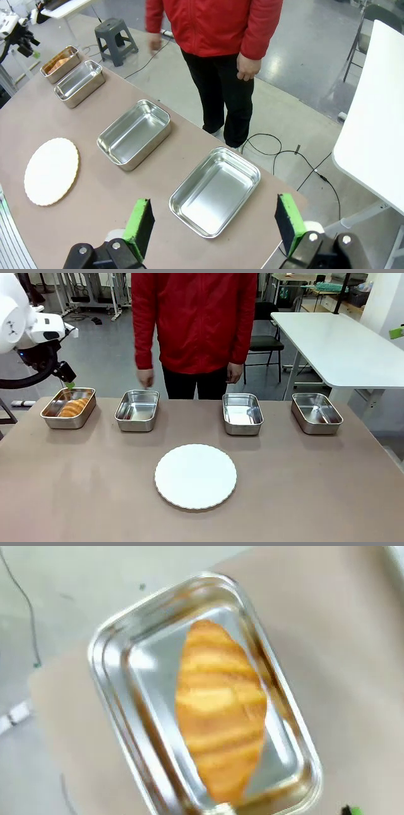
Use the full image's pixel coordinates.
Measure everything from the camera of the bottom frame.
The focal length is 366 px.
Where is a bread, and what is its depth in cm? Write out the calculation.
Location: (219, 717)
Edges: (209, 796), (230, 635)
Span in the image = sqrt((230 - 209)^2 + (796 - 635)^2) = 162 px
Physical span: about 12.4 cm
Distance = focal length * physical span / span in the image = 366 * 12.4 / 162 = 28.0 cm
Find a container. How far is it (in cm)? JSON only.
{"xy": [119, 643], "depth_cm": 28.4}
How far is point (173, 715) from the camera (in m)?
0.310
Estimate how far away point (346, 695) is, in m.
0.281
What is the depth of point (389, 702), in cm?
27.3
